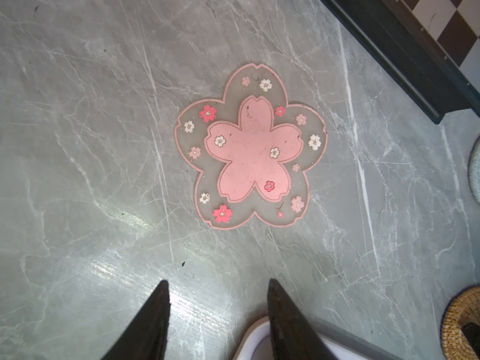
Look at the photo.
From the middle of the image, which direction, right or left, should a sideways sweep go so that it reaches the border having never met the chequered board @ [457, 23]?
left
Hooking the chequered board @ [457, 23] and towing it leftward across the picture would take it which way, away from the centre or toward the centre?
toward the centre
